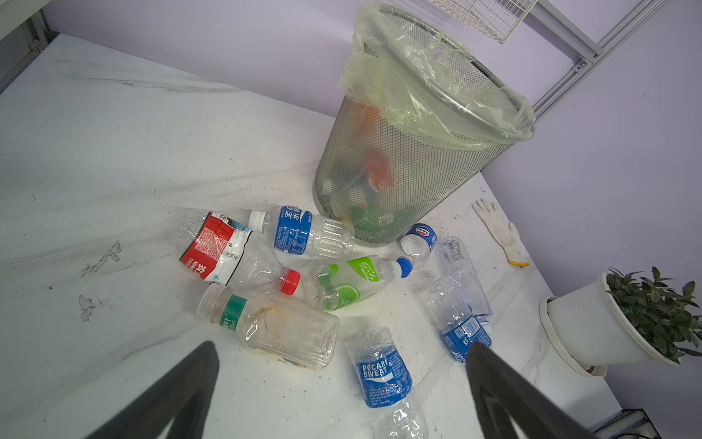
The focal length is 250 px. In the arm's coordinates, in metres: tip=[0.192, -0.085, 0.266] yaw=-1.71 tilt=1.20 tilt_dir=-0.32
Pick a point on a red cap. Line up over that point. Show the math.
Red cap: at (291, 281)
Where the gripper would land: (248, 411)
Error right in the image ≈ 0.022 m
Error up in the image ≈ 0.133 m
Image right, in the arm's axes = (cos(yaw), sin(yaw)) = (cos(-1.71), sin(-1.71)) = (-0.139, -0.990)
Image up, in the arm's axes = (-sin(yaw), cos(yaw)) = (0.990, -0.139)
Move = error right × image right + error up × image up = 0.022 × (-0.139, -0.990) + 0.133 × (0.990, -0.139) = (0.129, -0.040) m
Goal = tip + move = (0.192, -0.085) + (0.129, -0.040) = (0.321, -0.125) m
Length of the move = √(0.129² + (-0.040)²) = 0.135 m
Lined up before the move (within 0.02 m)? 0.135 ≥ 0.02, so no
